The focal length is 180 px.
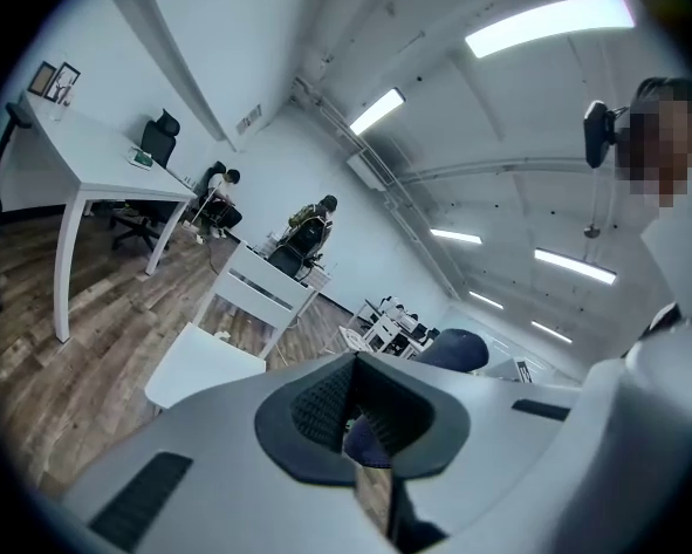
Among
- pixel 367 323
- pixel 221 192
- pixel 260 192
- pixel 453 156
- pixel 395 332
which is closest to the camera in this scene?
pixel 395 332

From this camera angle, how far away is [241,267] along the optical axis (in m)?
0.630

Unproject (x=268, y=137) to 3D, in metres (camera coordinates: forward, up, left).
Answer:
(2.816, 2.760, 1.574)

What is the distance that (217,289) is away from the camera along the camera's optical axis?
611 mm

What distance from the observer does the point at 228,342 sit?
1175 millimetres

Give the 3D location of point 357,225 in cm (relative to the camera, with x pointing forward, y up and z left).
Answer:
(410.2, 123.2, -27.4)

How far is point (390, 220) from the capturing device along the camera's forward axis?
4.376 m

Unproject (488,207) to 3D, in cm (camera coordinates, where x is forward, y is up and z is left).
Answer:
(265.8, 131.1, -272.3)

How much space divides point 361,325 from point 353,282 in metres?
1.107

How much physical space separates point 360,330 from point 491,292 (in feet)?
14.930

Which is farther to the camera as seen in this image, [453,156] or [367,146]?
[367,146]

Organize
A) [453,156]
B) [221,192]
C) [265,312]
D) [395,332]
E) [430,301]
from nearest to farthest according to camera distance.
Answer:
1. [265,312]
2. [395,332]
3. [453,156]
4. [221,192]
5. [430,301]

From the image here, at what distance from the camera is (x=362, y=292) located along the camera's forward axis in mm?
4727

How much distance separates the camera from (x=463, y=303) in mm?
5567

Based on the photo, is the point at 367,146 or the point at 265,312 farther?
the point at 367,146

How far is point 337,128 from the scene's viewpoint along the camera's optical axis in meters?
2.957

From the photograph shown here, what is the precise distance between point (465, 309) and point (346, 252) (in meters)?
4.605

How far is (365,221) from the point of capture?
4.147 metres

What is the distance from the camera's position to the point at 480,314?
191.99 inches

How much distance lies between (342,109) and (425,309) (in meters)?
6.217

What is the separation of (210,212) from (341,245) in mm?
2751

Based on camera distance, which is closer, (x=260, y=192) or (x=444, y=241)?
(x=260, y=192)

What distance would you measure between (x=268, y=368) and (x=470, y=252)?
17.473 feet
